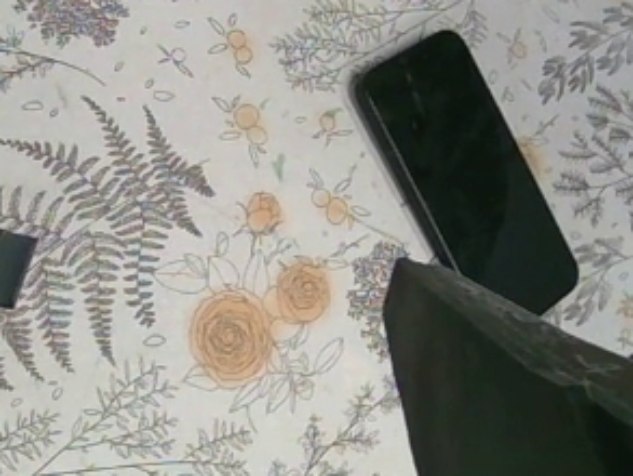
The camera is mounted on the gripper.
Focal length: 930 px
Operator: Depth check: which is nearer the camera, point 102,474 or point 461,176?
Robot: point 102,474
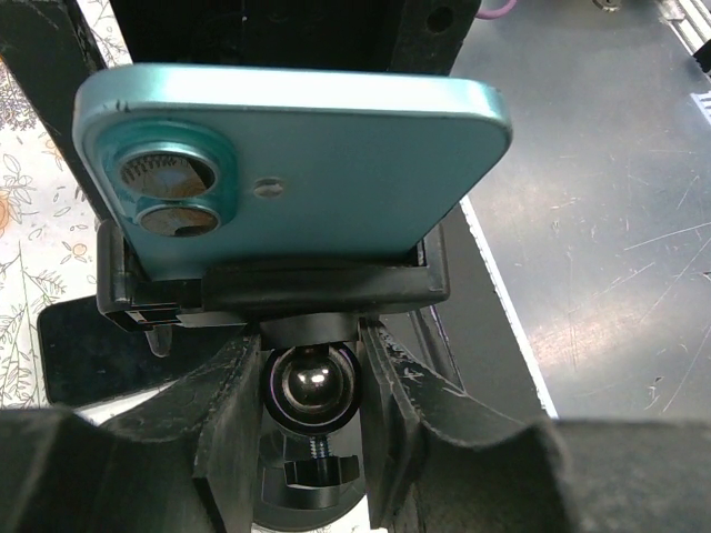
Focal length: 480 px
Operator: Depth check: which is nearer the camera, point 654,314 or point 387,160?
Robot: point 387,160
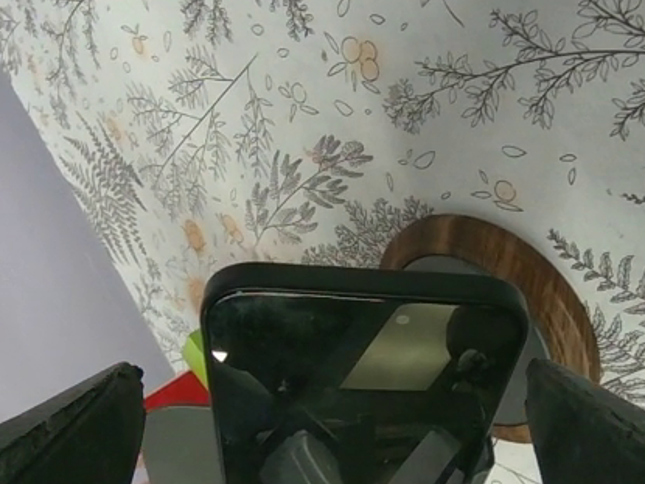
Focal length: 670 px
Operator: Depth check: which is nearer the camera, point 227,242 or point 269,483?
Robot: point 269,483
